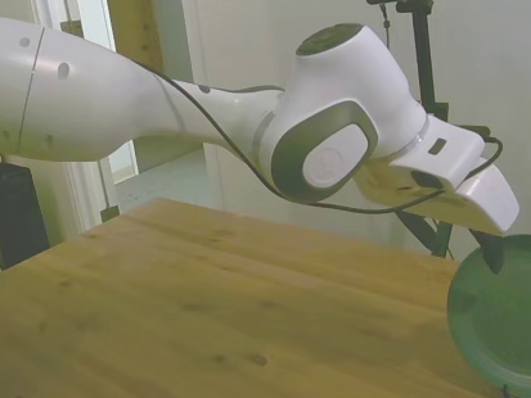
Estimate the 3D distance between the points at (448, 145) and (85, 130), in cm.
33.9
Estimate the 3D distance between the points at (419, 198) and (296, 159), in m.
0.189
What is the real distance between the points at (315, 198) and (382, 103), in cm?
11.0
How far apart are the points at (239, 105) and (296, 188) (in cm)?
13.2
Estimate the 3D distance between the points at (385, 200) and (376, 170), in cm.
11.6
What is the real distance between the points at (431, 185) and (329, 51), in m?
0.166
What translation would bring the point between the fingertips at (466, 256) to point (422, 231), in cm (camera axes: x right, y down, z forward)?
-4.8, -2.7, 1.7
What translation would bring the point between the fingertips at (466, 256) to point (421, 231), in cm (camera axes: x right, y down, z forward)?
-5.0, -2.7, 1.6
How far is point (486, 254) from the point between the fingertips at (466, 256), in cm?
6.5
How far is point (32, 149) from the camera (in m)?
0.391
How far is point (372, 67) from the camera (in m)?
0.468
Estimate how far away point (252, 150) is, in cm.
50.4
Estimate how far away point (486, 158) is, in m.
0.492
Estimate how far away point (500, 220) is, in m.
0.487
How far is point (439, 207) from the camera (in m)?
0.544
